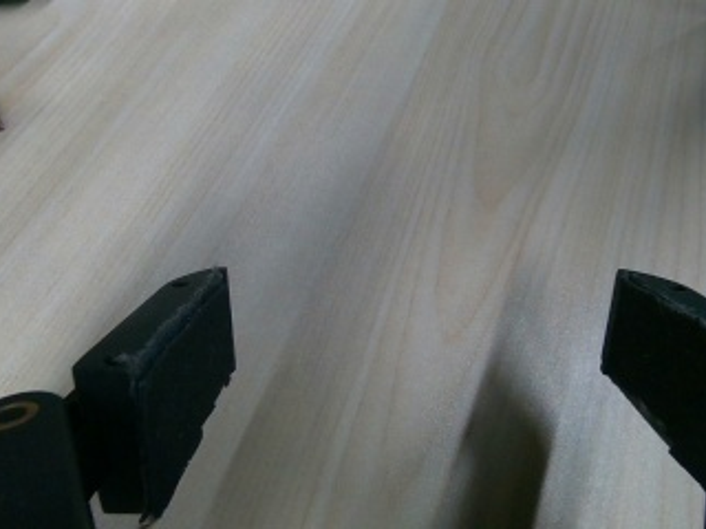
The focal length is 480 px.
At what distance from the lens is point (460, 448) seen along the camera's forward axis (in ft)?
0.368

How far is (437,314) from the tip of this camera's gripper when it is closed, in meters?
0.016

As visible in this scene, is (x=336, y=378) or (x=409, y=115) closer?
(x=336, y=378)

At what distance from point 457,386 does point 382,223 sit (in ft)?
0.163

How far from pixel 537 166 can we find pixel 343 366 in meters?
0.086

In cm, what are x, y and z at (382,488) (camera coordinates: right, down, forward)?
(0.7, 5.1, 10.9)

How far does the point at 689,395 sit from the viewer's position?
2.79 inches

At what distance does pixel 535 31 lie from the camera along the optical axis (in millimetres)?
170

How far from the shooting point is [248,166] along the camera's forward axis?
0.146 meters

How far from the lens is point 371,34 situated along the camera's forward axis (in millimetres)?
170

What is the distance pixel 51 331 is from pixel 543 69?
0.170 metres

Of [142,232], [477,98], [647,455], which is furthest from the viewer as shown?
[477,98]

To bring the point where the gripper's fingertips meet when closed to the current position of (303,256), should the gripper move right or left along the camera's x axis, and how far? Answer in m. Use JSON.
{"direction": "left", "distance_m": 0.029}

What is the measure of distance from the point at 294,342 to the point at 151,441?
0.058 meters

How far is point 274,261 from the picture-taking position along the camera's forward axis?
133mm

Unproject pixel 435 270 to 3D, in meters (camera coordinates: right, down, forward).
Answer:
(0.023, 0.002, 0.131)

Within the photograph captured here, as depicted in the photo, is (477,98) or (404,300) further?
(477,98)

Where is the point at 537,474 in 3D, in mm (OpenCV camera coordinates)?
(43, 49, 109)

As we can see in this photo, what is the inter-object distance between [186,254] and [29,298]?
4.1 centimetres

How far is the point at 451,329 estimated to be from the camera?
12.4 cm

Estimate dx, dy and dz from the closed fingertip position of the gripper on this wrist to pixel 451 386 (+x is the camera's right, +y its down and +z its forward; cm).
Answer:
(0.9, 2.3, 0.5)

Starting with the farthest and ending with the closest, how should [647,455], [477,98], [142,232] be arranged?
[477,98] → [142,232] → [647,455]

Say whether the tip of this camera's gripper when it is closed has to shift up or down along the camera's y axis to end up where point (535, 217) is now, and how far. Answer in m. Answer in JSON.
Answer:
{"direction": "up", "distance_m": 0.021}

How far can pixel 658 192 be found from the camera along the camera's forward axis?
0.142 metres

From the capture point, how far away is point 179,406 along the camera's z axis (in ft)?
0.245

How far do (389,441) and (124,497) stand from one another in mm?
62

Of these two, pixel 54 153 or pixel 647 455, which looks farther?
pixel 54 153
